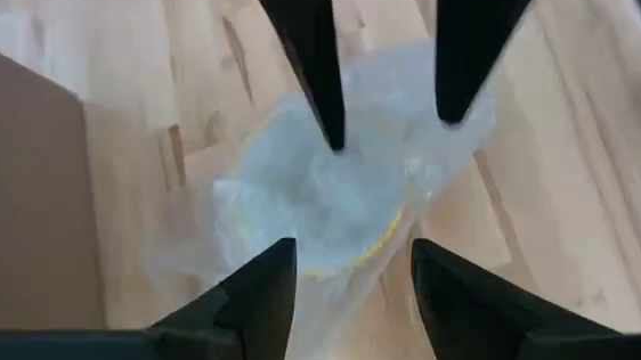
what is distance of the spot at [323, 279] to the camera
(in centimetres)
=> 26.5
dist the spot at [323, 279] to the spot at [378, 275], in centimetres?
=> 3.9
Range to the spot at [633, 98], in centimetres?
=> 24.9
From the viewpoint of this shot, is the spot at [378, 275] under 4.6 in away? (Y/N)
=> N
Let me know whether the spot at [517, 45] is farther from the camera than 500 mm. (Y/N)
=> N
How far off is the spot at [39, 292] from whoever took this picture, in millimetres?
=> 247
